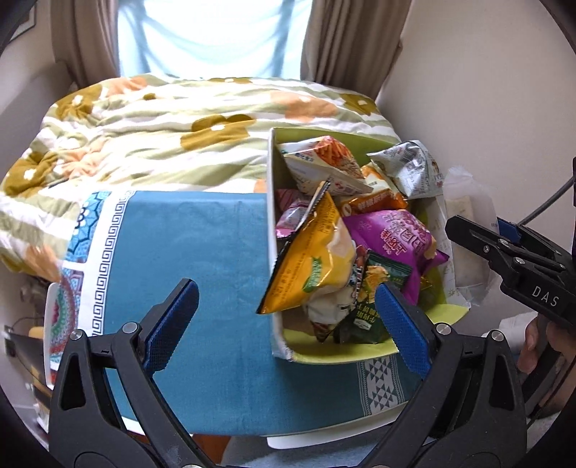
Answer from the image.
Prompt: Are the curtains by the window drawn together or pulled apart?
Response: The thicker curtains are pulled apart to the sides of the window.

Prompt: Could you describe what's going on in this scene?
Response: A black gripper is reaching over a table with a blue cloth, where an open bin holds a jumble of colourful packets. Behind the table is a bed with a flowered cover, next to a bright window with curtains. Another black gripper holding something translucent is at the right, with a person's hand near its handle.

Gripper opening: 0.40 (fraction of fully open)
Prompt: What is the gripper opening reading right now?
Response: 0.40 of fully open

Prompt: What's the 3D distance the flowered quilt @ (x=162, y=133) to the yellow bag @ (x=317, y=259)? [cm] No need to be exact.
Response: 79 centimetres

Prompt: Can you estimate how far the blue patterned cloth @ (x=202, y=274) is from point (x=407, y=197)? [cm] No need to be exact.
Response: 29 centimetres

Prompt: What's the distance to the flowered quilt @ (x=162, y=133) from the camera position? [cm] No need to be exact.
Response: 68 centimetres

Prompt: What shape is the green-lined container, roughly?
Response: Rectangular

